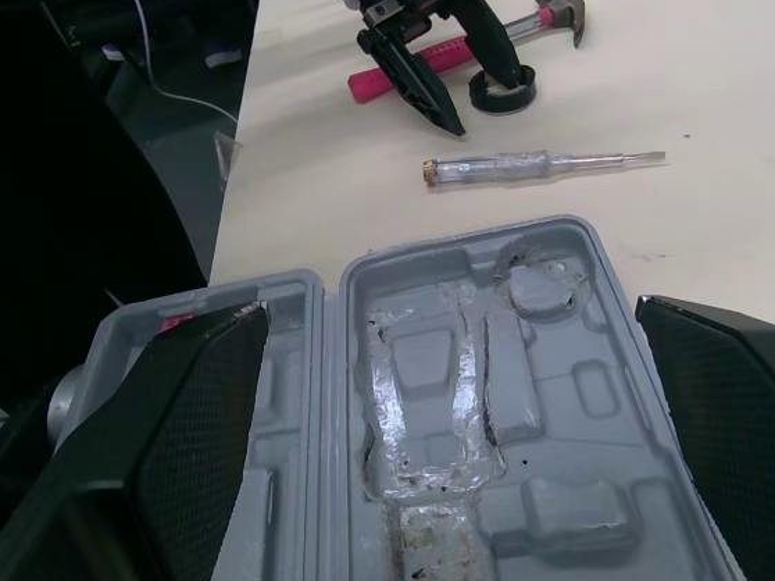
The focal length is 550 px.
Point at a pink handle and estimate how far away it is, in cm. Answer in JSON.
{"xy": [452, 53], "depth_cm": 37.8}
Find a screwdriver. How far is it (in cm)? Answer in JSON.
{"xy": [504, 166], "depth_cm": 30.2}
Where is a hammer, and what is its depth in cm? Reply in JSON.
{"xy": [560, 4], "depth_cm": 37.9}
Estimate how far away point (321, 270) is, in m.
0.29
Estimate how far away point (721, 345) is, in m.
0.07
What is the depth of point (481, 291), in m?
0.25
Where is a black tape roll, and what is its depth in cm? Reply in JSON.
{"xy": [496, 103], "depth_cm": 34.1}
